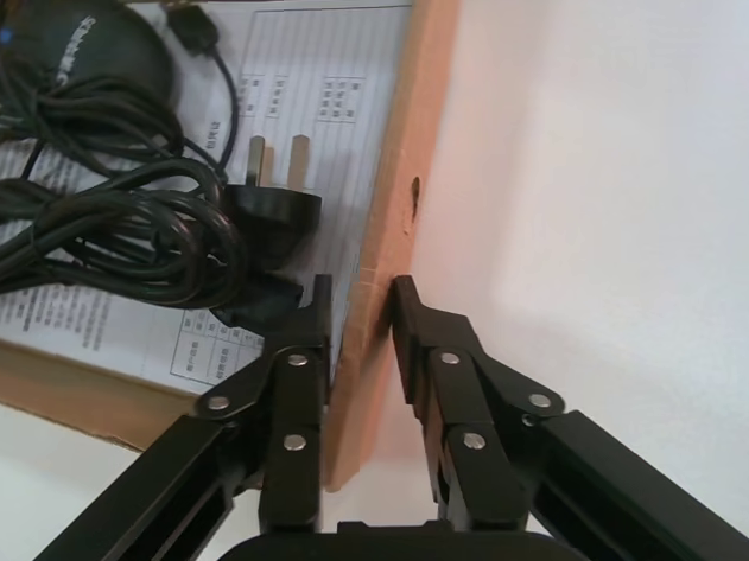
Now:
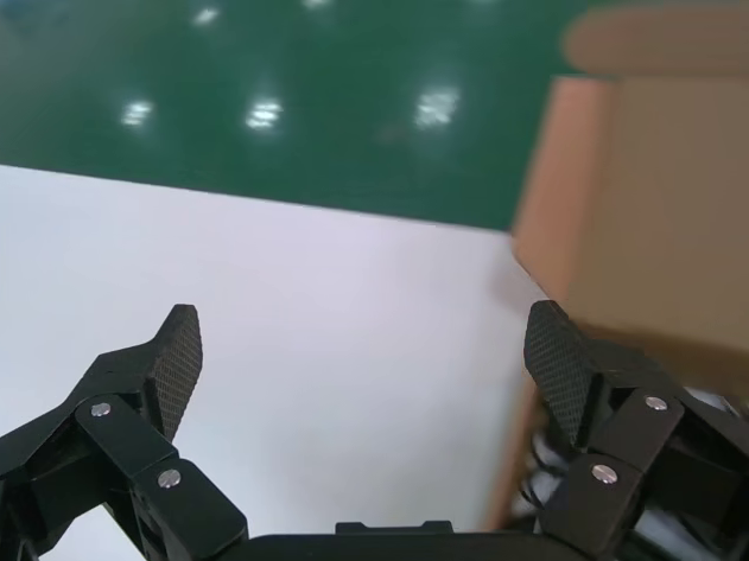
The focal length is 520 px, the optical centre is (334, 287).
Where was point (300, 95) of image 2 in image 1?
out of view
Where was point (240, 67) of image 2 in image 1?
out of view
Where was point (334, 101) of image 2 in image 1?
out of view
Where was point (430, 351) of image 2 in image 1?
out of view
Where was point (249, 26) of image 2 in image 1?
out of view
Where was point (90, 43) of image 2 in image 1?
out of view
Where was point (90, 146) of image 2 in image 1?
out of view
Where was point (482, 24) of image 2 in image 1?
out of view
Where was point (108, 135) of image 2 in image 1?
out of view
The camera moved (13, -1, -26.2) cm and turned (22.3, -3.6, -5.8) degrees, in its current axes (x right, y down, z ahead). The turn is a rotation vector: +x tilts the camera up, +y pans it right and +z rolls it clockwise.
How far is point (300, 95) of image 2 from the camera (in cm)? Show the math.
Same point in image 1: out of view, so can't triangulate
Depth by eye ≈ 166.4 cm
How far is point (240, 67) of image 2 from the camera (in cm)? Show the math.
Same point in image 1: out of view, so can't triangulate
Depth by eye ≈ 183.8 cm
